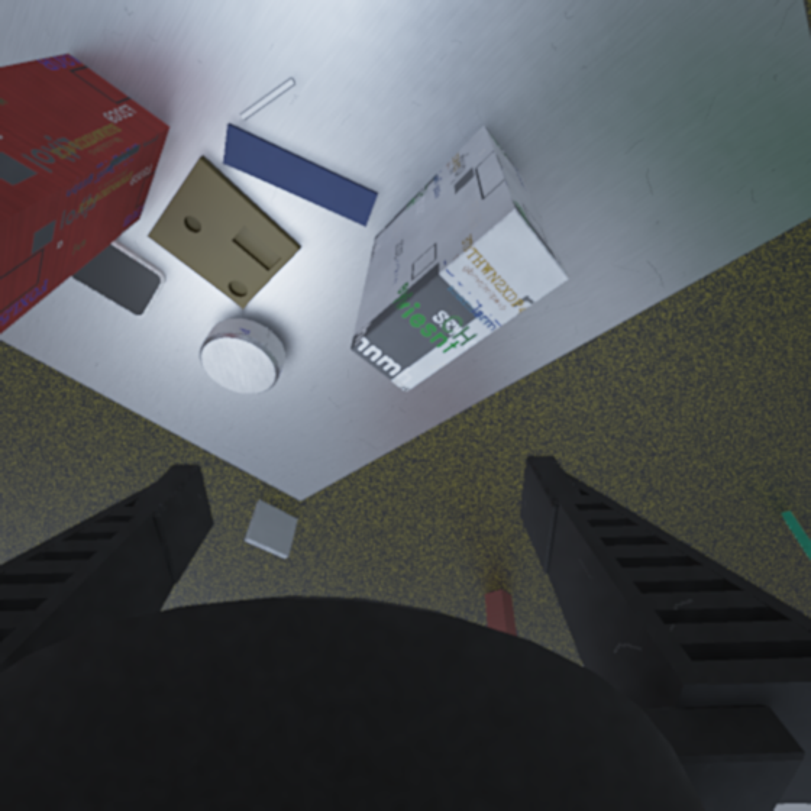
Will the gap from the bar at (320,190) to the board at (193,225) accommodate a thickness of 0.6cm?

yep

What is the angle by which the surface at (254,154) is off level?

about 0 degrees

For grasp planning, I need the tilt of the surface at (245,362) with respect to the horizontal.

about 0 degrees

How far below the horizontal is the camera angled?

about 45 degrees

